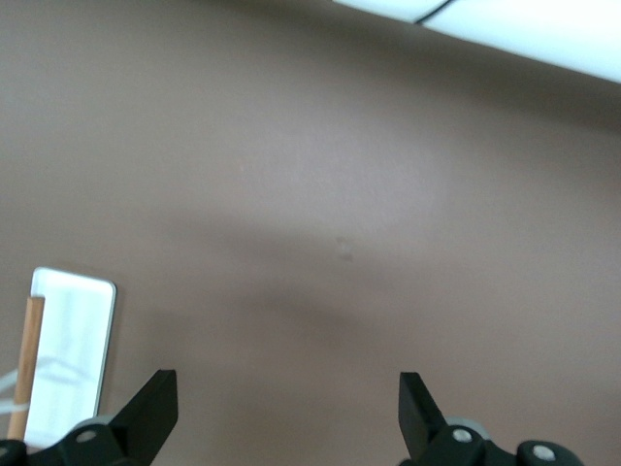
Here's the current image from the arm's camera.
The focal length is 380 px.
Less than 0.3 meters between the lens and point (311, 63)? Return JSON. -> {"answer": false}
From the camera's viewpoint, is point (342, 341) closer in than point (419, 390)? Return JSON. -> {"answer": false}
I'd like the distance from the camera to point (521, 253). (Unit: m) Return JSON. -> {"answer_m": 0.463}
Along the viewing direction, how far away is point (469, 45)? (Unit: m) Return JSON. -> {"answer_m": 0.443}
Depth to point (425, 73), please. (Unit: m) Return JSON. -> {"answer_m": 0.447}
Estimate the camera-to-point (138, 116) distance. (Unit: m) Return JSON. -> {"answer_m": 0.466}
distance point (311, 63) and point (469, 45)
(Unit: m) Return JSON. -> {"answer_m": 0.188}
